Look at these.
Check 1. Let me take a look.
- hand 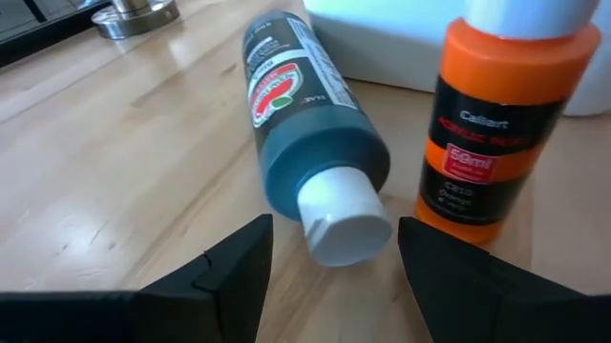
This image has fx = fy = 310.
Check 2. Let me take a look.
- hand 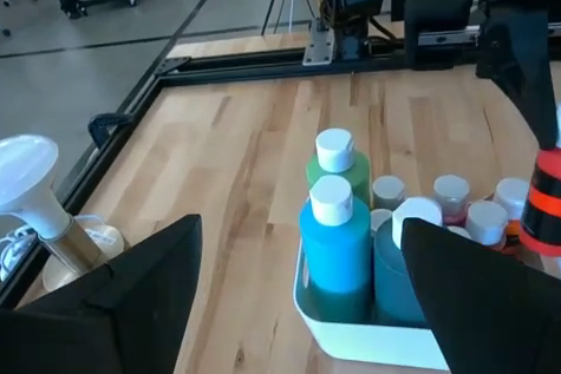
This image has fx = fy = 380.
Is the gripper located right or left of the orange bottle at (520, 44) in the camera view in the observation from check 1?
left

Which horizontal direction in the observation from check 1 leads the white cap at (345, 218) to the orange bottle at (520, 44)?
right

